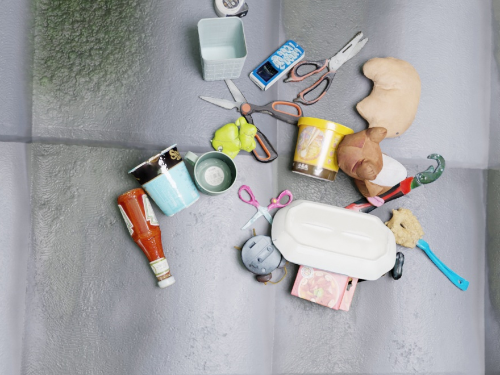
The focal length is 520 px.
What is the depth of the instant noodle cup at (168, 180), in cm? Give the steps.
Endpoints: (151, 156), (182, 209)
Physical size ≈ 12.3 cm
Size in pixels = √((182 − 151)² + (209 − 156)²) = 61 px
Depth = focal length × physical size / size in pixels = 520 × 12.3 / 61 = 104.9 cm
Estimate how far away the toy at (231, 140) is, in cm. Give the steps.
Endpoints: (213, 149), (256, 127)
Physical size ≈ 9.9 cm
Size in pixels = √((256 − 213)² + (149 − 127)²) = 48 px
Depth = focal length × physical size / size in pixels = 520 × 9.9 / 48 = 107.2 cm
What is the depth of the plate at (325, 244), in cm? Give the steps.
Endpoints: (271, 223), (396, 253)
Physical size ≈ 26.4 cm
Size in pixels = √((396 − 271)² + (253 − 223)²) = 129 px
Depth = focal length × physical size / size in pixels = 520 × 26.4 / 129 = 106.4 cm
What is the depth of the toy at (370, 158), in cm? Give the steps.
Endpoints: (354, 133), (381, 194)
Physical size ≈ 13.8 cm
Size in pixels = √((381 − 354)² + (194 − 133)²) = 67 px
Depth = focal length × physical size / size in pixels = 520 × 13.8 / 67 = 107.1 cm
